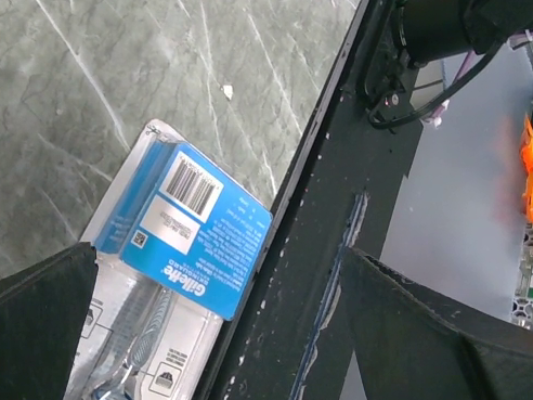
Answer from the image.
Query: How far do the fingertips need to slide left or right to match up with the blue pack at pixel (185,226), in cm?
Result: Left by 2.0 cm
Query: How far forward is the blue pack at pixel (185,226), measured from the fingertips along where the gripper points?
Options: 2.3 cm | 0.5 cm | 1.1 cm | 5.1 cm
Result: 5.1 cm
